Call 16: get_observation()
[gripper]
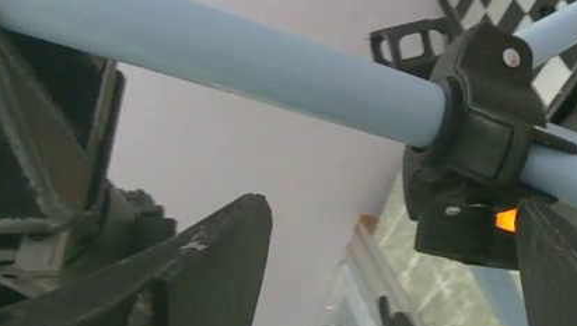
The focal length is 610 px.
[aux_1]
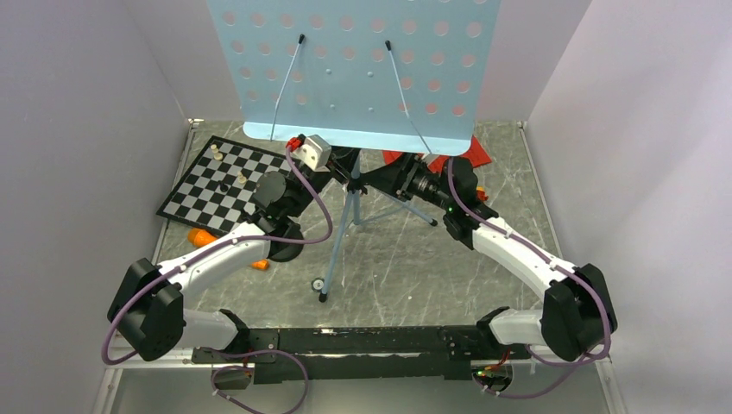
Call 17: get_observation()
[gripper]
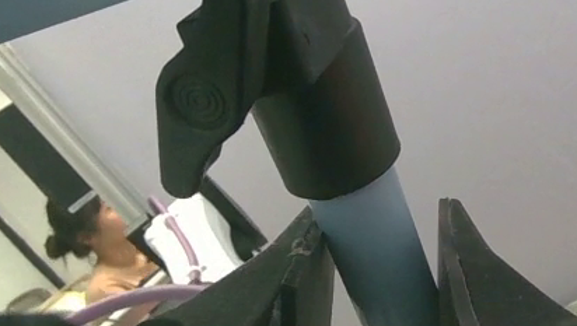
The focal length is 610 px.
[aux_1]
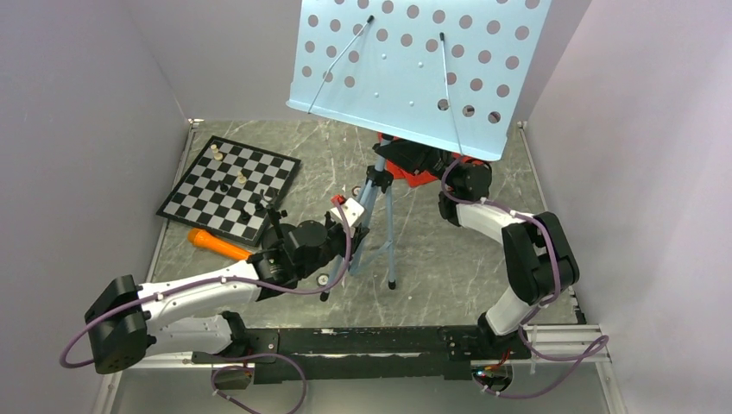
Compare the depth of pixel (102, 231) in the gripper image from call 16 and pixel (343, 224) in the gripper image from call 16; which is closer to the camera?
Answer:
pixel (102, 231) in the gripper image from call 16
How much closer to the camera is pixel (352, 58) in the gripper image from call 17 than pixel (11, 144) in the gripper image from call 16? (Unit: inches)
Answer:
1.6 in
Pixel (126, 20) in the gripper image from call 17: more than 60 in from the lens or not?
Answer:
no
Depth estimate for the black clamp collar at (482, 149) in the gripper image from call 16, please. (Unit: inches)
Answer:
5.7 in
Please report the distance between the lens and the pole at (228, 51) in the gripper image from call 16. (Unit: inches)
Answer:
5.6 in
